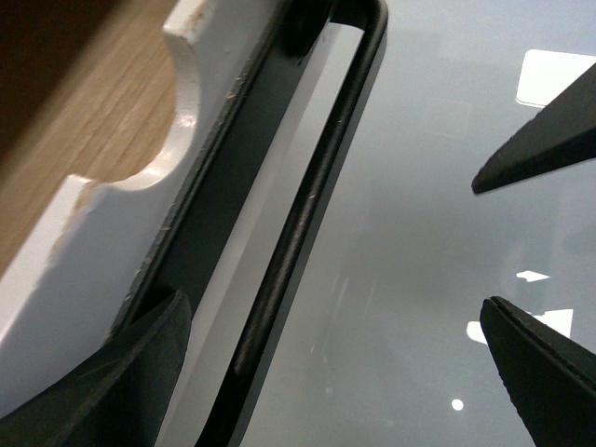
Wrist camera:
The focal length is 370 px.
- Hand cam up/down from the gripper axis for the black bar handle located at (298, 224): Up
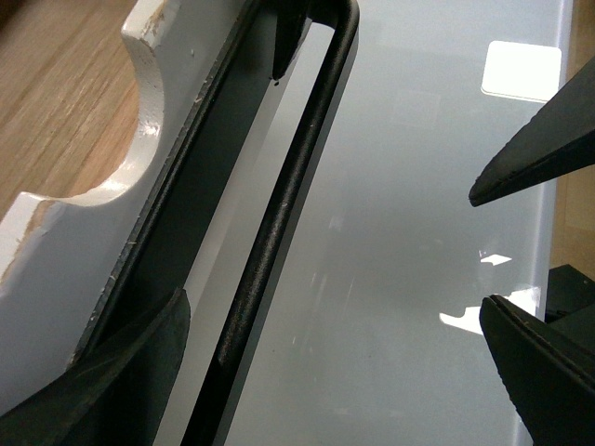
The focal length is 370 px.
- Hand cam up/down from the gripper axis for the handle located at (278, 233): Up
